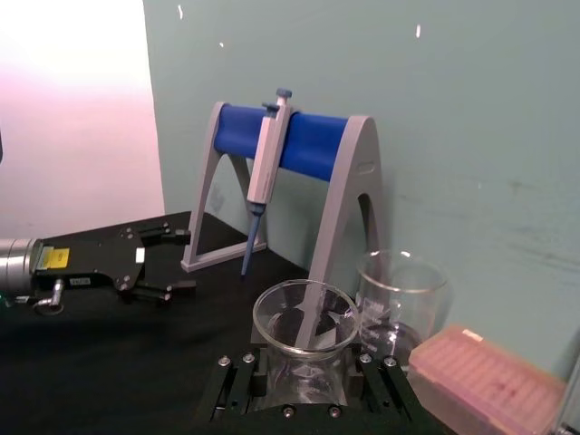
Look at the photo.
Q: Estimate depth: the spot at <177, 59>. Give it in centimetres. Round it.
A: 84
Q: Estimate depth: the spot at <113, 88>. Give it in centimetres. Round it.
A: 94
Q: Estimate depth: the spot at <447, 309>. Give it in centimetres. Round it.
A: 42
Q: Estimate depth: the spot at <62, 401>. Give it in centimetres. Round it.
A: 34
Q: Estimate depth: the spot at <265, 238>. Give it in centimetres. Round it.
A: 69
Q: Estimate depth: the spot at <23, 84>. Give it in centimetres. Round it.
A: 83
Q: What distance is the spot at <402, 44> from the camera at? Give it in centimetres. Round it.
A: 40
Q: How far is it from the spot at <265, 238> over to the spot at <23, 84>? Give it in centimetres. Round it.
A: 69
